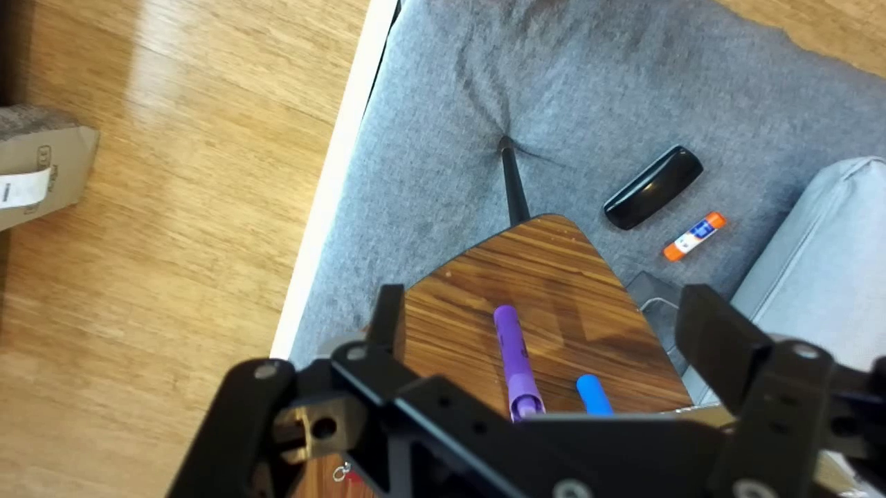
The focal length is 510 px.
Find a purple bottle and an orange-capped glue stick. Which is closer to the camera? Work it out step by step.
Purple bottle: pixel (524, 398), depth ~ 28.1 cm
Orange-capped glue stick: pixel (711, 223), depth ~ 79.7 cm
Depths: 28.1 < 79.7
Answer: purple bottle
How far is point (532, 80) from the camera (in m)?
0.783
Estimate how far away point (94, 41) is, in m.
1.241
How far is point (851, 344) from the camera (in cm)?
68.5
